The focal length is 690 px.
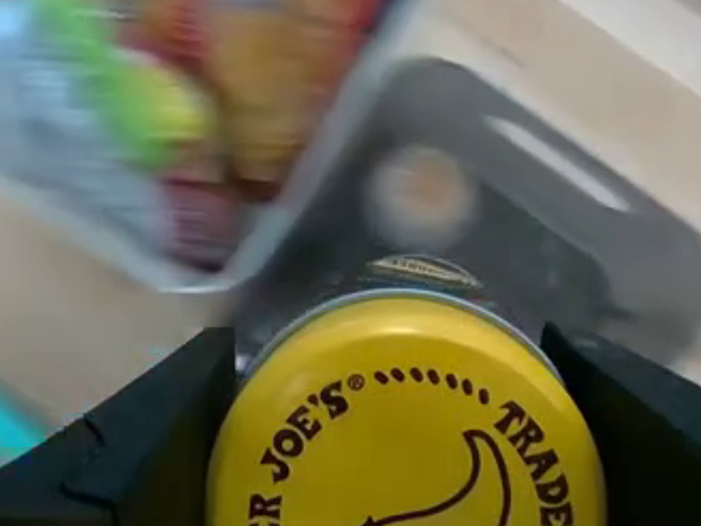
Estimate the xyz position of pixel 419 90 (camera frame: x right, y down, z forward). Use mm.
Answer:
(25, -62, 250)

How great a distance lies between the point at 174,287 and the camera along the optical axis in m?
0.249

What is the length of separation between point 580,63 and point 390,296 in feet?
0.901

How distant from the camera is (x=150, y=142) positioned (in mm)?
207

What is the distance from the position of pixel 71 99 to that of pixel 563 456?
0.182 meters

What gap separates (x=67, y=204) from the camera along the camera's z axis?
9.96 inches

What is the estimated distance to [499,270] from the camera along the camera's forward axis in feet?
0.997

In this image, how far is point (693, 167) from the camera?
0.313 meters

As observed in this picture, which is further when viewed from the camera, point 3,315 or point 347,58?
point 3,315

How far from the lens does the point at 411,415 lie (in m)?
0.079

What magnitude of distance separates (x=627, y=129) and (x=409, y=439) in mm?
277

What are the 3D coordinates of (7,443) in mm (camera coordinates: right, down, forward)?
(-157, 82, 314)

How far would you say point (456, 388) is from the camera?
78mm

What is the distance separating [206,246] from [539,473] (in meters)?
0.210

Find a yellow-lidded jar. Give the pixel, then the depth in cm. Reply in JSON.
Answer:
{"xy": [402, 471], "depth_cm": 7.9}

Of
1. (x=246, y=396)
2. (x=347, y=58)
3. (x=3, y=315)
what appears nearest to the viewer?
(x=246, y=396)

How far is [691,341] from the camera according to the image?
0.307m

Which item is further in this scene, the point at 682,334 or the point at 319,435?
the point at 682,334
